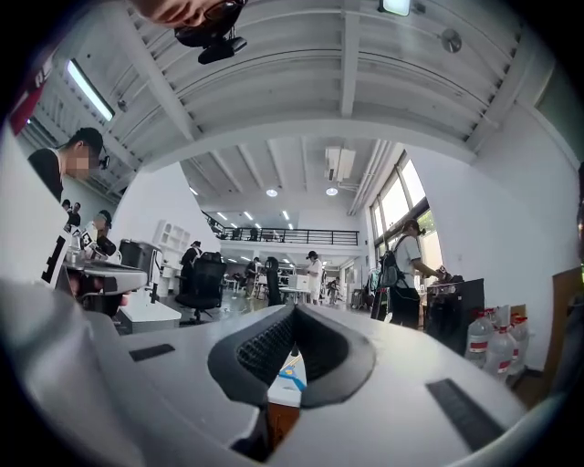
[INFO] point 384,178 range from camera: 4448 millimeters
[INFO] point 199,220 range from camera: 4282 millimeters
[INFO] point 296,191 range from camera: 7805 millimeters
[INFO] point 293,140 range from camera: 5119 millimeters
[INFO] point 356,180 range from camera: 5890 millimeters
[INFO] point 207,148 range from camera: 1528 millimeters
